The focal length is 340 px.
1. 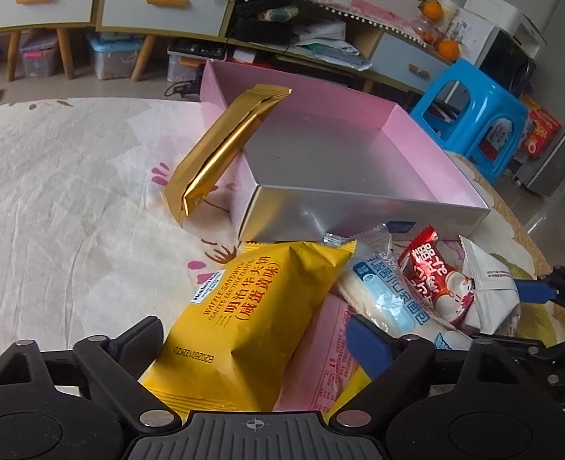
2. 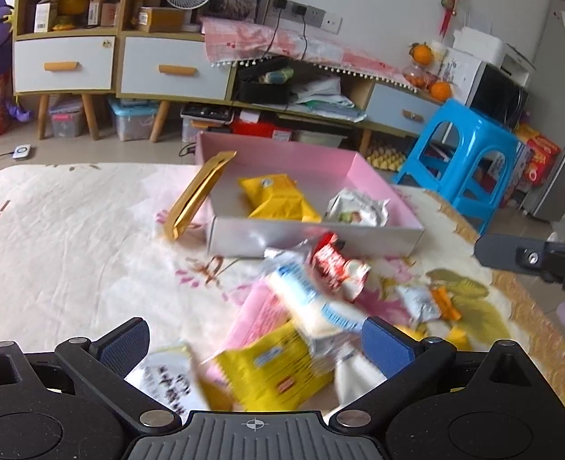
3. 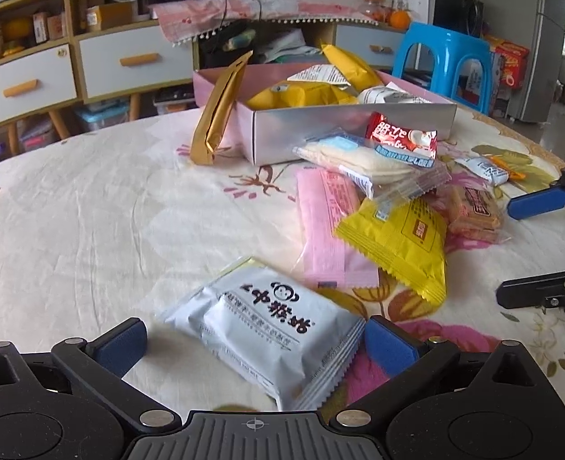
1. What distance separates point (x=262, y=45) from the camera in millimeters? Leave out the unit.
1115
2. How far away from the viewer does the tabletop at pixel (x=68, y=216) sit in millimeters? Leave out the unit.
213
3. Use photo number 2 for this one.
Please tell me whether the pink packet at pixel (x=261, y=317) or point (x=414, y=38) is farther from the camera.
point (x=414, y=38)
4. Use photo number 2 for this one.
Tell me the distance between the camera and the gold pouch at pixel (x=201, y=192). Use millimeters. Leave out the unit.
307
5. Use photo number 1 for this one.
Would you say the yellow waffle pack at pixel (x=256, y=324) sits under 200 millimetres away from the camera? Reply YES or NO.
YES.
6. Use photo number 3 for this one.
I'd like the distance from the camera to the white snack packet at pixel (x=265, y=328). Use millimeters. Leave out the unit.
136
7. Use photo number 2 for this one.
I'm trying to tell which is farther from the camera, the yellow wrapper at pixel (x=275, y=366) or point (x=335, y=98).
point (x=335, y=98)
